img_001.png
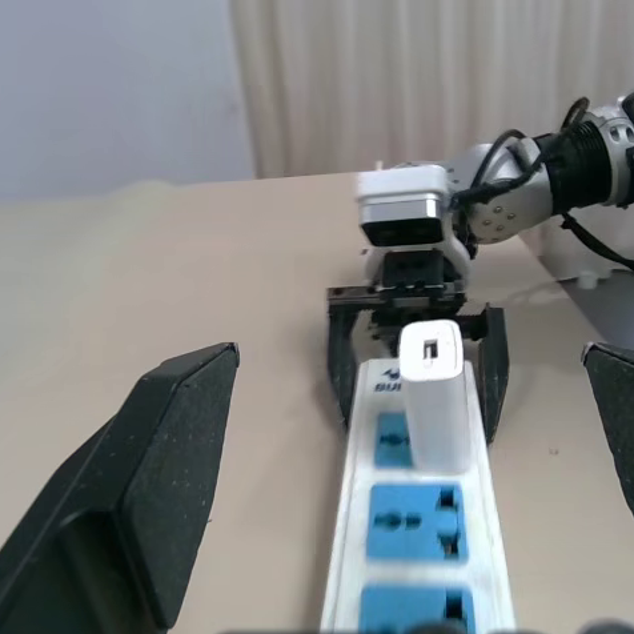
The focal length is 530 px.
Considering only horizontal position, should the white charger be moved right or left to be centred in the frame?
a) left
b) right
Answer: a
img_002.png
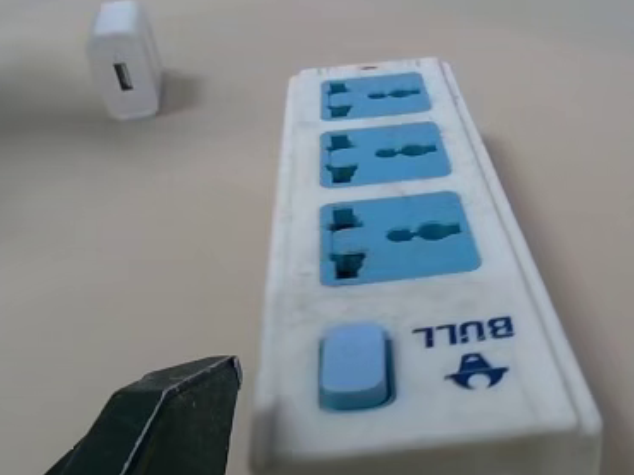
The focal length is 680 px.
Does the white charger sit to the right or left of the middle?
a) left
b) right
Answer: a
